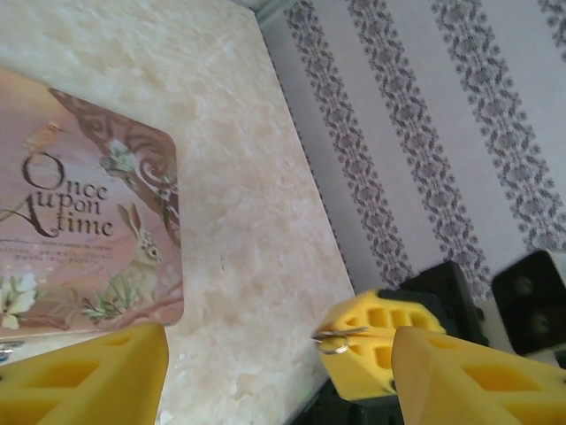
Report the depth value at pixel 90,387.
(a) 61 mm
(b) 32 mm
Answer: a
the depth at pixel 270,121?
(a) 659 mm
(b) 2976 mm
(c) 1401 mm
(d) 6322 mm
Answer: a
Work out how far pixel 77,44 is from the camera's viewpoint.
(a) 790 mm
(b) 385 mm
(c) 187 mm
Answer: b
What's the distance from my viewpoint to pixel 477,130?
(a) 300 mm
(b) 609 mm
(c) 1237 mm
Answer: b
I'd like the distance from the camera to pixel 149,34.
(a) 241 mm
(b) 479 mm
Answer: b
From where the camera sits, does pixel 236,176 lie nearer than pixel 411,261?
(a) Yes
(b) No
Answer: a
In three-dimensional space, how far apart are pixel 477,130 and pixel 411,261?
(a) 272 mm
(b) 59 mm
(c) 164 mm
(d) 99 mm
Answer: a
